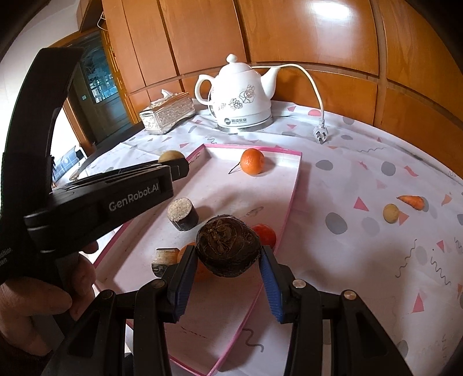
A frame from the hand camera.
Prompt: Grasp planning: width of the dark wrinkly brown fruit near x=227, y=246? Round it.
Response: 4 cm

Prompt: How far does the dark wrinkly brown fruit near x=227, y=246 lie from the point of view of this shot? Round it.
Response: 11 cm

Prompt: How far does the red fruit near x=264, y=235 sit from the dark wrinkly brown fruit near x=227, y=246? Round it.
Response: 7 cm

